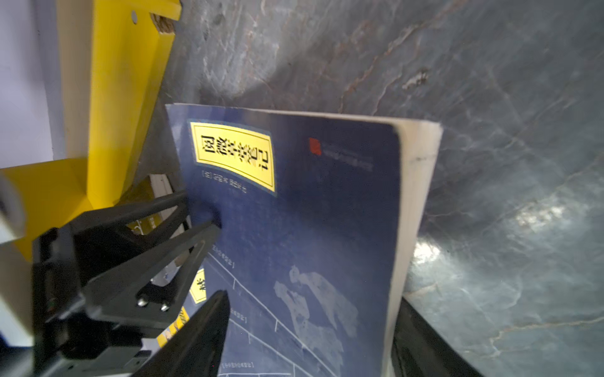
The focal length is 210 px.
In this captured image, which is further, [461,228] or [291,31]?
[291,31]

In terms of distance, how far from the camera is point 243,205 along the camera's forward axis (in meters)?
0.146

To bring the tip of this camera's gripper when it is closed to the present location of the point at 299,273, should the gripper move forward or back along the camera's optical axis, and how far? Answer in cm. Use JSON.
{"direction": "forward", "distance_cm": 3.0}

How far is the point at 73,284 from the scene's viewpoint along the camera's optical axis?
125 mm

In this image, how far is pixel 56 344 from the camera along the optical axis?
0.113 meters

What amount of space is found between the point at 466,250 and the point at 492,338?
0.154 ft

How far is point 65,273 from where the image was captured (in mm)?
129

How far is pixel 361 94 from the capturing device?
0.111 m

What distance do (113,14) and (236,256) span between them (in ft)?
0.802

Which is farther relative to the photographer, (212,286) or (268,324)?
(212,286)

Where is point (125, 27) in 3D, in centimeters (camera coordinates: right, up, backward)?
(-16.7, 13.4, -19.7)

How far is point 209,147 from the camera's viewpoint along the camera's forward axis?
0.152 m

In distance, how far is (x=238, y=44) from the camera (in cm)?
14.6

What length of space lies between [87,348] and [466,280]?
211 millimetres

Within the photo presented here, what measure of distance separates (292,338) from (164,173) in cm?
22.7

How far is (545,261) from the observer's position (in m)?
0.090

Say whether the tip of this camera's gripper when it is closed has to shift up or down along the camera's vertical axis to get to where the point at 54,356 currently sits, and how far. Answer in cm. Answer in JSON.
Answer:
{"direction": "down", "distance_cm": 3.3}

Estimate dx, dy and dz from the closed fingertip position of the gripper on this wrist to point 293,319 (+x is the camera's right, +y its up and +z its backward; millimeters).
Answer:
(-6, -34, -44)

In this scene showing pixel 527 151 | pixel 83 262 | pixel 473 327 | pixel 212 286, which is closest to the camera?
pixel 527 151

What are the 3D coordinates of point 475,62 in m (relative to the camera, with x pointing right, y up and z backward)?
(0.069, 0.045, -0.085)

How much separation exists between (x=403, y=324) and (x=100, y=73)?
1.224 feet

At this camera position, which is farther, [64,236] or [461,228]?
[64,236]

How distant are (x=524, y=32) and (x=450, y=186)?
0.194ft

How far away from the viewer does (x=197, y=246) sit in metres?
0.167

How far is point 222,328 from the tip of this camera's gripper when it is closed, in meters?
0.038

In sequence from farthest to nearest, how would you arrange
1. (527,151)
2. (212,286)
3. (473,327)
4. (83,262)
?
1. (212,286)
2. (83,262)
3. (473,327)
4. (527,151)

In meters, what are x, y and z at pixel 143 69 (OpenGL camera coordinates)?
(-0.152, 0.099, -0.198)
